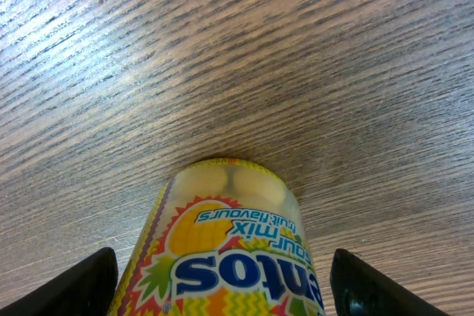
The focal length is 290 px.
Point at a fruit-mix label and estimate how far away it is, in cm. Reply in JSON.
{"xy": [225, 264], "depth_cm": 6.5}
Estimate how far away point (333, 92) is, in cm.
9.0
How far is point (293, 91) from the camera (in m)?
0.091
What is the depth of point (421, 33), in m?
0.080
